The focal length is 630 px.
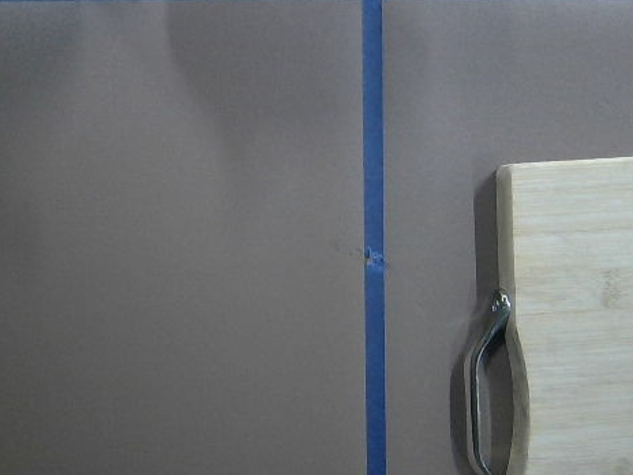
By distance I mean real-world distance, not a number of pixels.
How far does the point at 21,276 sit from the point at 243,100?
0.139 meters

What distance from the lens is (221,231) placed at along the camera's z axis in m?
0.311

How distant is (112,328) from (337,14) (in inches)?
7.47

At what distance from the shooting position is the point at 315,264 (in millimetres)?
316

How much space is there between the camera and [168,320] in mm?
309

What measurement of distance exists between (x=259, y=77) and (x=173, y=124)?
4.8cm

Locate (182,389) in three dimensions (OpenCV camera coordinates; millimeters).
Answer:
(-67, 75, 310)

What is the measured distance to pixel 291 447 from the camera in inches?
12.44

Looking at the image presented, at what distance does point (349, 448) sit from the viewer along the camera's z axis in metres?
0.319

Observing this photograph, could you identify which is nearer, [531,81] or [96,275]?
[96,275]

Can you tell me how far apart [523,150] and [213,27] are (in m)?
0.165

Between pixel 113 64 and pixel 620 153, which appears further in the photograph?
pixel 620 153

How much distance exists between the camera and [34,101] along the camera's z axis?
0.300 metres

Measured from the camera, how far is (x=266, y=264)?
31.4cm

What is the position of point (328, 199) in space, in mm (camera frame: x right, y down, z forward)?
(6, -19, 316)

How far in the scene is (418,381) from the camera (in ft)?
1.056

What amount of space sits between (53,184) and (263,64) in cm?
11.8

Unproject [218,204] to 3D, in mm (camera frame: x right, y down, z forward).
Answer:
(-48, -17, 311)

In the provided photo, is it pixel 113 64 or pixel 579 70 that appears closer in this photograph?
pixel 113 64

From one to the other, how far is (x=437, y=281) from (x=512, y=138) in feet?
0.264

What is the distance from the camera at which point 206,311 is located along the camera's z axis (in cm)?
31.1
